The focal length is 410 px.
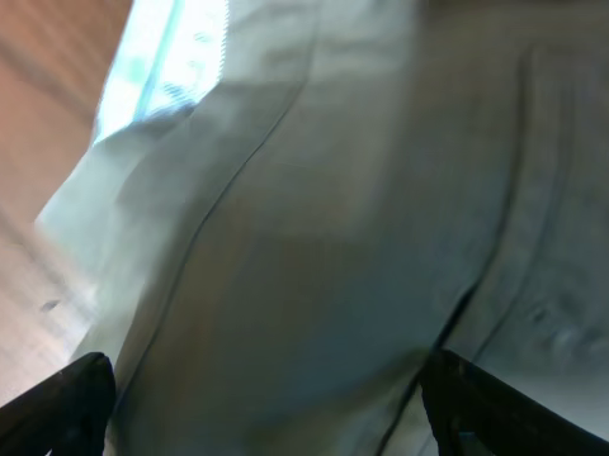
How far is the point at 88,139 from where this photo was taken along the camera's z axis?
162mm

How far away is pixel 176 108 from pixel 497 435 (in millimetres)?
148

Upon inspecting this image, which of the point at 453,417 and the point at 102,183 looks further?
the point at 102,183

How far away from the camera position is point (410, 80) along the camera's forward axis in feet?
0.512

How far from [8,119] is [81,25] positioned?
0.049 m

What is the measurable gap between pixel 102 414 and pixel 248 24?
0.140m

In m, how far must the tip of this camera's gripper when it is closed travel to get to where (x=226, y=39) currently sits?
0.126

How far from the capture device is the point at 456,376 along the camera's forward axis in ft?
0.274

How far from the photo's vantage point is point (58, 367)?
17.9cm

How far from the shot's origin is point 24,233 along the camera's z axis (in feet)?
0.550

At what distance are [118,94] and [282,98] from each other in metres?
0.065

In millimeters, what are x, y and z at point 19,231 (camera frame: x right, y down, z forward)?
(-123, 1, 167)

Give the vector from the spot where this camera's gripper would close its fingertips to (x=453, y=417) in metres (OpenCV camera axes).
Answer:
(0.039, 0.005, -0.009)

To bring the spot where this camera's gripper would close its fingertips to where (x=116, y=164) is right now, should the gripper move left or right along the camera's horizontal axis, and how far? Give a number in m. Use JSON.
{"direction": "left", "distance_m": 0.067}

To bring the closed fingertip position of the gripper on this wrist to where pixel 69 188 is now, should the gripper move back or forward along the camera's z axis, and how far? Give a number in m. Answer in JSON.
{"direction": "forward", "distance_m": 0.070}

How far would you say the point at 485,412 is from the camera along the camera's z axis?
74 millimetres

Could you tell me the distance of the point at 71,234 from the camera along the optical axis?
6.62 inches

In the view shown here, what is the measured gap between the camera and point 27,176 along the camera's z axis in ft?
0.537

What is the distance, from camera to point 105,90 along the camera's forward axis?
158 millimetres

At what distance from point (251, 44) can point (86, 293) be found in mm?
126

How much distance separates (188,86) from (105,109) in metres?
0.035

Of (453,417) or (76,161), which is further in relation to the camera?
(76,161)

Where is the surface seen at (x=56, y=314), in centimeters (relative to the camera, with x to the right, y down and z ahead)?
(-11.1, 3.9, 17.4)

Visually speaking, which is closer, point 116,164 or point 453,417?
point 453,417

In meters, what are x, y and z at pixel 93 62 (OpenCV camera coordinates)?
(-0.085, -0.066, 0.157)
